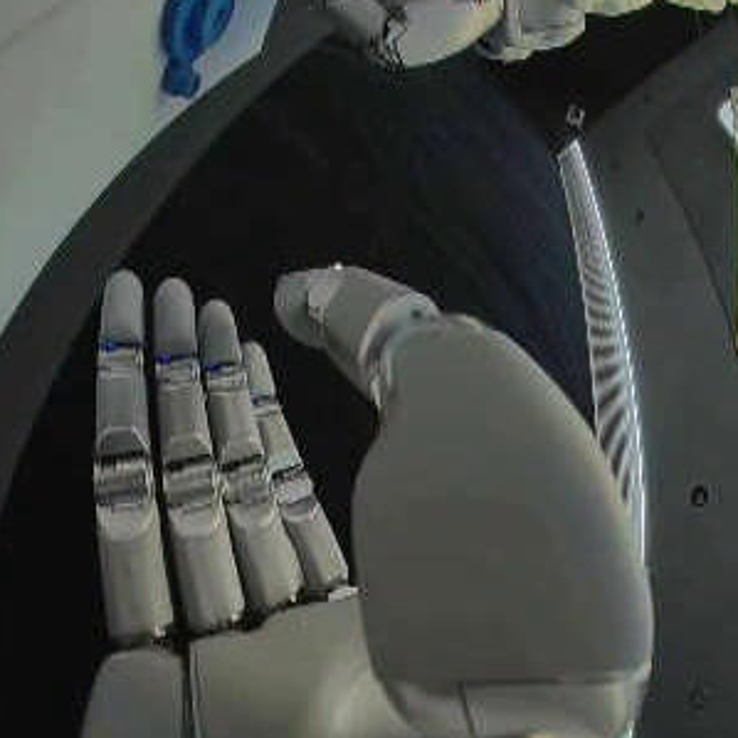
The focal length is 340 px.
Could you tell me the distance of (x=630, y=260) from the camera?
5.316 ft

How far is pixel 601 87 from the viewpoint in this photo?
1928mm

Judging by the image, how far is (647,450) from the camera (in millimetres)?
1229

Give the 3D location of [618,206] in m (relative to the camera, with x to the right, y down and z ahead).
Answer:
(1.661, -0.902, 1.794)

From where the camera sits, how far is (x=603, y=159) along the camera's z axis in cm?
200.3

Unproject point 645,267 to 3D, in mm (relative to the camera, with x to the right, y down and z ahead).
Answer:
(1577, -494, 1510)

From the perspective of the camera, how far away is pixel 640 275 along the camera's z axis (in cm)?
153.1

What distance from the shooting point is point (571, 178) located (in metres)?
2.289

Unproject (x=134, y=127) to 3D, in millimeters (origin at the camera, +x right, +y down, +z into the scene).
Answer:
(-145, -125, 159)

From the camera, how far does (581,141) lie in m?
2.265

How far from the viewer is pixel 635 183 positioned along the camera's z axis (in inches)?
66.21

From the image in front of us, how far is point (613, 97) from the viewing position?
1938 mm
